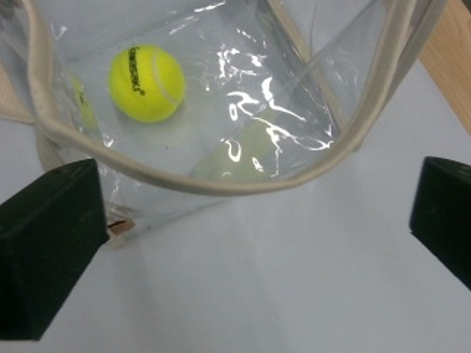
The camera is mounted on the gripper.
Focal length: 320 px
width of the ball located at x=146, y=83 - 0.065 metres.
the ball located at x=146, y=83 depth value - 0.272 metres.
